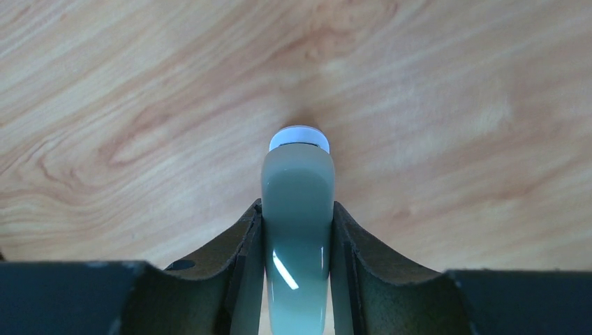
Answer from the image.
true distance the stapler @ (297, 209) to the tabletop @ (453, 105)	0.095 m
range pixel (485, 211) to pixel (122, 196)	0.208 m
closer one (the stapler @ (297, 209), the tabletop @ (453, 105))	the stapler
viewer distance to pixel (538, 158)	0.151 m
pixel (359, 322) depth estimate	0.077 m
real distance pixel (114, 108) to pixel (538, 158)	0.223 m
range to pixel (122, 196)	0.179 m
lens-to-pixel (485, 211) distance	0.163 m
